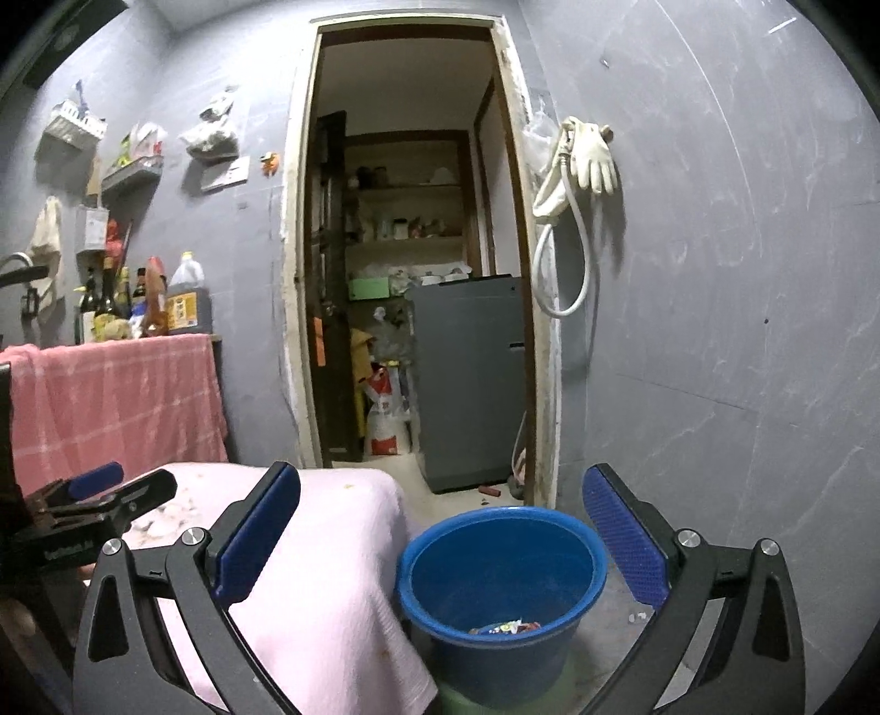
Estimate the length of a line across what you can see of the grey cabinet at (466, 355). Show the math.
Real size ≈ 85.2 cm
Opposite edges: (462, 280), (474, 487)
Size in the image = √((474 − 462)² + (487 − 280)²) = 207 px
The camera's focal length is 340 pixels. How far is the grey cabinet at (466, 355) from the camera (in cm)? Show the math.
Depth = focal length × real size / size in the image = 340 × 85.2 / 207 = 139.9 cm
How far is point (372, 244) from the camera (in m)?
2.069
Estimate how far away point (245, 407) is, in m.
0.865
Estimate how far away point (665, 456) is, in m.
0.589
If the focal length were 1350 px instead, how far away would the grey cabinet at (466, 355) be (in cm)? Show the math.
Depth = focal length × real size / size in the image = 1350 × 85.2 / 207 = 555.7 cm
